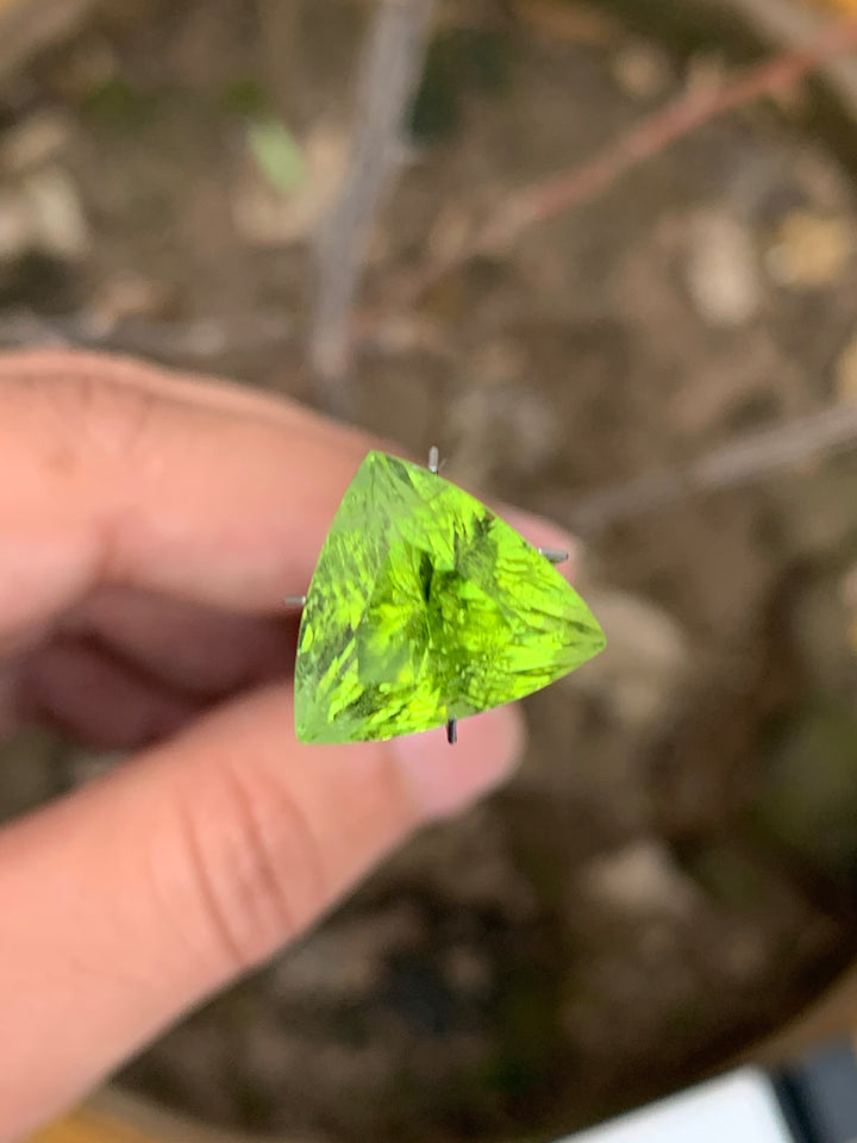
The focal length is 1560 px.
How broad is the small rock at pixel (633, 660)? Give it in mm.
24 mm
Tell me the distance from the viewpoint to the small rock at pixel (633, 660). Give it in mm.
258 mm
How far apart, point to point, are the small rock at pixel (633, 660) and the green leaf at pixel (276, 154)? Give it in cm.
11.0 cm
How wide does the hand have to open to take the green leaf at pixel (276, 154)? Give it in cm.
0.8 cm
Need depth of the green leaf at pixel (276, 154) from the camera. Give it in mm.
278 mm
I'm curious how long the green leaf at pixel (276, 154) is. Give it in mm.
14 mm
